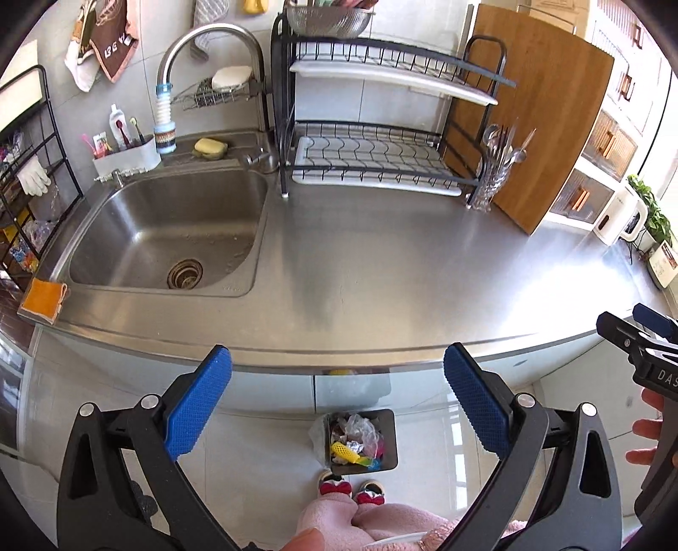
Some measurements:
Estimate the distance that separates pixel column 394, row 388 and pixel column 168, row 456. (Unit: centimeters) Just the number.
58.5

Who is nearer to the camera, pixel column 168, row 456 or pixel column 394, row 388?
pixel column 168, row 456

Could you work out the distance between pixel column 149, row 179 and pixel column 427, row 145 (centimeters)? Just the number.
80.7

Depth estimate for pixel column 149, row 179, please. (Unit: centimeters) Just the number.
57.6

